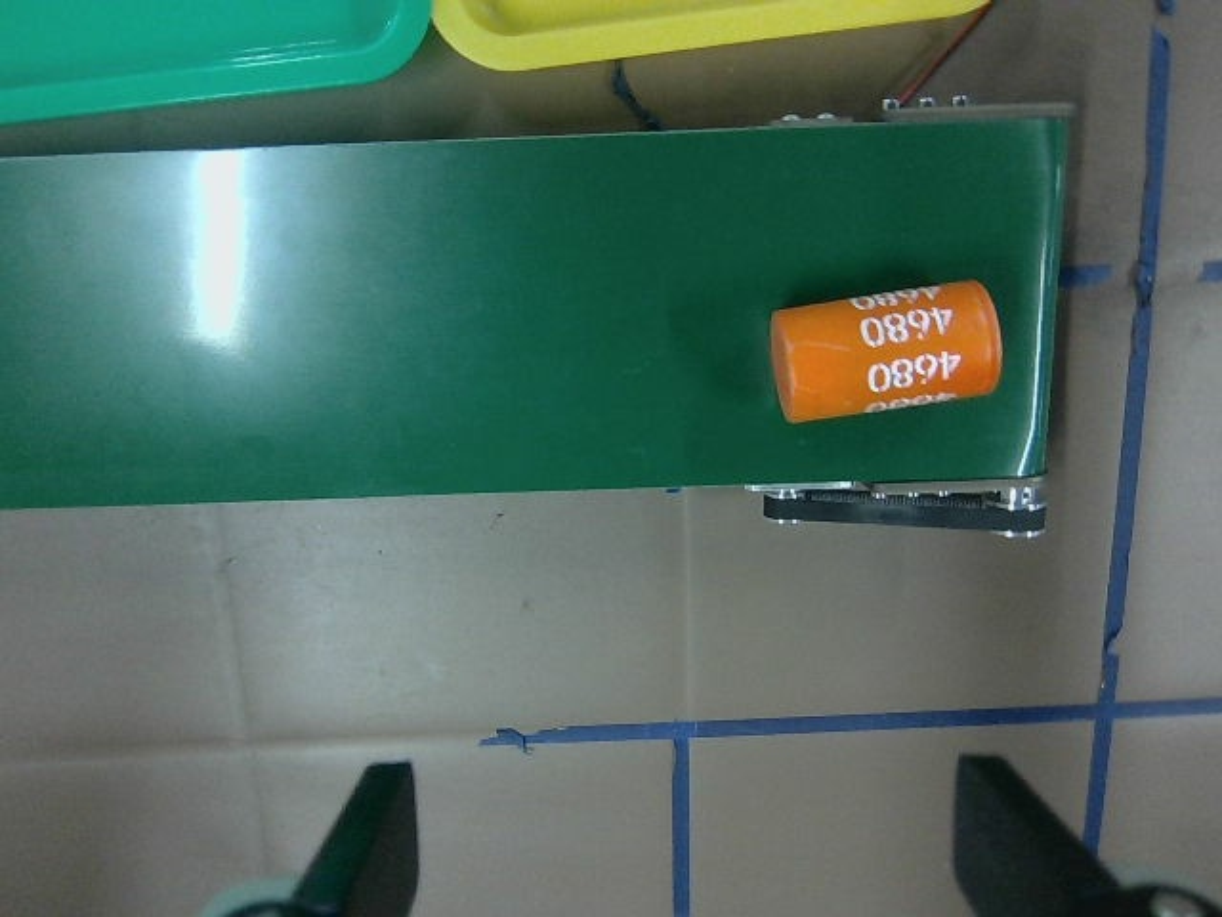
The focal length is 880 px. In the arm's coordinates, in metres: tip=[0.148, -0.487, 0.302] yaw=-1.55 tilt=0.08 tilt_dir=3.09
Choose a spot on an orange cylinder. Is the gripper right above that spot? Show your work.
Orange cylinder: pixel (923, 344)
Spot straight below the gripper: (643, 472)
Offset right in the image: about 0.111 m
Offset up in the image: about 0.068 m
Image right, in the arm's axes = (cos(yaw), sin(yaw)) = (cos(-1.55), sin(-1.55)) = (0.021, -1.000)
Image up, in the arm's axes = (-sin(yaw), cos(yaw)) = (1.000, 0.021)
Move = offset right * image right + offset up * image up = 0.111 * (0.021, -1.000) + 0.068 * (1.000, 0.021) = (0.070, -0.110) m
Goal = tip + move = (0.148, -0.487) + (0.070, -0.110) = (0.218, -0.597) m
Distance to move = sqrt(0.070^2 + (-0.110)^2) = 0.130 m
Lined up (within 0.02 m)? 0.130 >= 0.02, so no
